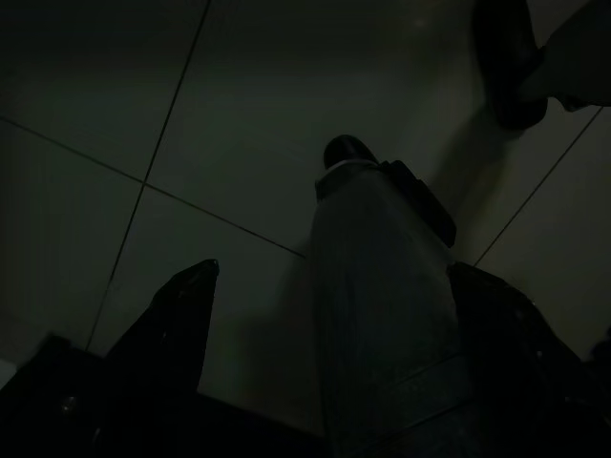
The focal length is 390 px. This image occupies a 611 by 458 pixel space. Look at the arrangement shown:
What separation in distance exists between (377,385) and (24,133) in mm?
662

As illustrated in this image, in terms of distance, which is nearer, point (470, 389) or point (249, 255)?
point (470, 389)

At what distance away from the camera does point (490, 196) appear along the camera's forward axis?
1.910 ft

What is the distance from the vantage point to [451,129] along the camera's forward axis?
55.0 centimetres

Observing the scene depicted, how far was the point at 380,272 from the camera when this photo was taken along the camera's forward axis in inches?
5.75

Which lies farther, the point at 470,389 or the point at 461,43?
the point at 461,43

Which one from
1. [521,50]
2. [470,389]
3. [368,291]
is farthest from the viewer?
[521,50]

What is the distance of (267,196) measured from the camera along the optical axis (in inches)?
23.17

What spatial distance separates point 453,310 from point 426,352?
18 mm

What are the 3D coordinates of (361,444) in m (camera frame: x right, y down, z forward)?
(0.014, 0.060, 0.108)

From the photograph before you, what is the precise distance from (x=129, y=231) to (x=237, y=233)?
0.577ft

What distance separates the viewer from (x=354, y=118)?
1.784 feet

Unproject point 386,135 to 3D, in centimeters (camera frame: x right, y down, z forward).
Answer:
(10.5, -13.2, 55.2)

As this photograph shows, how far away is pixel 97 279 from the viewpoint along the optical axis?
25.69 inches

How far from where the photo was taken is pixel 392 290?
0.443 ft

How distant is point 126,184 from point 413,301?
1.864 ft

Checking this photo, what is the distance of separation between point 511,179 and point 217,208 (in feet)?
1.452

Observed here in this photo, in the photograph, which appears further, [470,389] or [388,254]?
[388,254]

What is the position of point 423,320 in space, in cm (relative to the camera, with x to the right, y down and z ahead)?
(3.5, 2.8, 12.1)

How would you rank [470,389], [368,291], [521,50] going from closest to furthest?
[470,389] < [368,291] < [521,50]

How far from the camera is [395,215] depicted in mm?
183

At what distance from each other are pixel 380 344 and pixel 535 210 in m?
0.574

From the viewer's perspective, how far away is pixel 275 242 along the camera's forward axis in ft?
2.021
